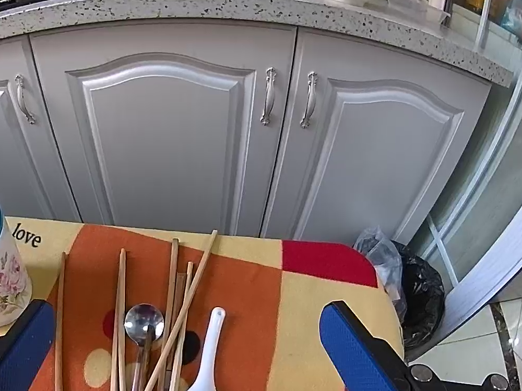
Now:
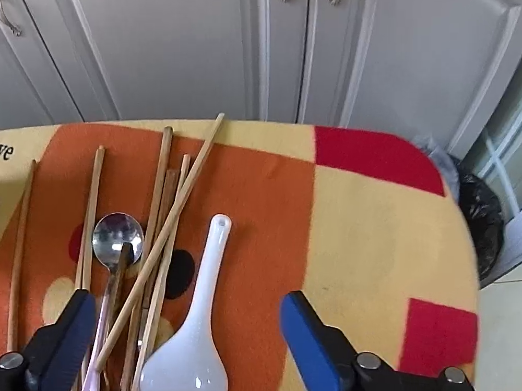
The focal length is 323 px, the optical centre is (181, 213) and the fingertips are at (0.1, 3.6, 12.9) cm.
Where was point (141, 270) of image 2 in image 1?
[165, 345]
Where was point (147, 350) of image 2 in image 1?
out of view
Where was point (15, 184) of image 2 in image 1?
[48, 271]
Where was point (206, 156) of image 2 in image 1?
[205, 264]
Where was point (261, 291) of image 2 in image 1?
[247, 358]
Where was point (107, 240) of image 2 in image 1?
[137, 323]
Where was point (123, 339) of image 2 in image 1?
out of view
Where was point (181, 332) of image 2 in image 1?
[194, 386]
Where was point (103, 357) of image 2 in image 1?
out of view
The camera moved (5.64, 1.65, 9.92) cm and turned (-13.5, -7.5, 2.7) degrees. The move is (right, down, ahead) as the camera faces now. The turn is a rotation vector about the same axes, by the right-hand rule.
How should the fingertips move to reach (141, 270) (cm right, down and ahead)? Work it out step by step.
Match in image 1: (165, 345)
Lens distortion: small
With the camera's turn undone = (165, 345) rotated by (13.5, 7.5, -2.7) degrees = (211, 262)
Parallax in x = 211 − 141 = 70 px
Pixels from centre = 211 − 181 = 30 px
Depth = (focal length × move right − pixels from centre × move ahead) / parallax = (323 × 5.64 − 30 × 9.92) / 70 = (1821.72 − 297.6) / 70 = 1524.12 / 70 = 21.8 cm
Right of the camera = (x − centre x) × depth / focal length = (141 − 181) × 21.8 / 323 = -2.7 cm
Down from the camera = (y − centre y) × depth / focal length = (270 − 213) × 21.8 / 323 = 3.8 cm
From the fingertips = (right, down, depth) − fingertips = (-2.7, 3.8, 21.8) − (0.1, 3.6, 12.9) = (-2.8, 0.2, 8.9) cm
Is that point where the fingertips would close? no
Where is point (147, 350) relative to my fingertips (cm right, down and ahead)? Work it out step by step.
Match in image 1: out of view, so can't triangulate
Depth by eye ≈ 18.8 cm
Right of the camera ≈ -2.2 cm
Down from the camera ≈ 8.5 cm
From the fingertips = (right, down, depth) − fingertips = (-2.2, 8.5, 18.8) − (0.1, 3.6, 12.9) = (-2.3, 4.9, 5.9) cm
Is that point where the fingertips would close? no
